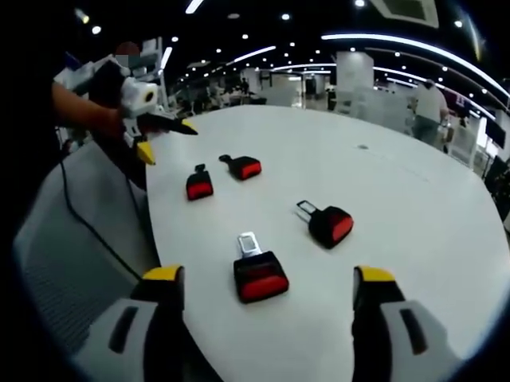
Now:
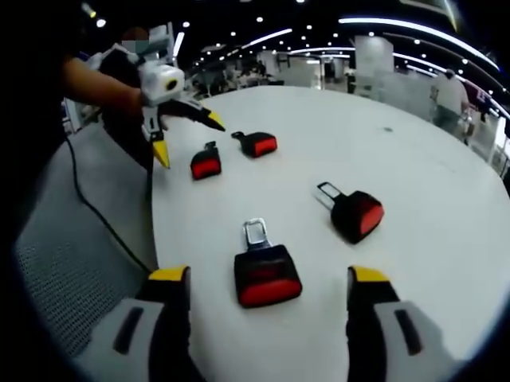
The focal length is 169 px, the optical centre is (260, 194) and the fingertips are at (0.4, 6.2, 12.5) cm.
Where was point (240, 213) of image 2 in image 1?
[232, 228]
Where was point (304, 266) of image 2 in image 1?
[289, 268]
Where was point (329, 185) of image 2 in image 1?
[307, 203]
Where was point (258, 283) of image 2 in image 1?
[254, 280]
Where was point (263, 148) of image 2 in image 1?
[249, 172]
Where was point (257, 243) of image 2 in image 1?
[250, 251]
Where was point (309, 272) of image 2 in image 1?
[293, 272]
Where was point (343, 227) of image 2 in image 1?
[319, 236]
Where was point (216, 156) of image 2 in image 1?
[207, 179]
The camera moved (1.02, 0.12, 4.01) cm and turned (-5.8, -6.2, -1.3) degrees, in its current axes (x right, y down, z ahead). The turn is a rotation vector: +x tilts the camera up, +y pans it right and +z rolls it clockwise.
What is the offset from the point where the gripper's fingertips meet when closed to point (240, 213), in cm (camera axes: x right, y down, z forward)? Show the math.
Match in image 1: (232, 228)
Lens distortion: small
Without the rotation = (232, 228) rotated by (5.8, 6.2, 1.3) degrees = (250, 210)
Disparity in x = 250 - 240 = 10 px
Pixels from centre = 250 - 260 = -10 px
Depth = (focal length * move right - pixels from centre * move ahead) / disparity = (169 * 1.02 - (-10) * 4.01) / 10 = (172.38 - (-40.1)) / 10 = 212.48 / 10 = 21.2 cm
Right of the camera = (x - centre x) * depth / focal length = (240 - 260) * 21.2 / 169 = -2.5 cm
Down from the camera = (y - centre y) * depth / focal length = (213 - 194) * 21.2 / 169 = 2.4 cm
From the fingertips = (right, down, depth) - fingertips = (-2.5, 2.4, 21.2) - (0.4, 6.2, 12.5) = (-2.9, -3.8, 8.7) cm
Would the fingertips close on that exact spot? no
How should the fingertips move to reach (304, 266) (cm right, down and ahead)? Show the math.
Match in image 1: (289, 268)
Lens distortion: small
Without the rotation = (289, 268) rotated by (5.8, 6.2, 1.3) degrees = (305, 251)
Disparity in y = 251 - 266 = -15 px
Pixels from centre = 251 - 194 = 57 px
Depth = (focal length * move down - pixels from centre * move ahead) / disparity = (169 * 0.12 - 57 * 4.01) / (-15) = (20.28 - 228.57) / (-15) = -208.29 / (-15) = 13.9 cm
Right of the camera ~ 4.0 cm
Down from the camera ~ 6.4 cm
From the fingertips = (right, down, depth) - fingertips = (4.0, 6.4, 13.9) - (0.4, 6.2, 12.5) = (3.6, 0.2, 1.4) cm
Would the fingertips close on that exact spot? maybe
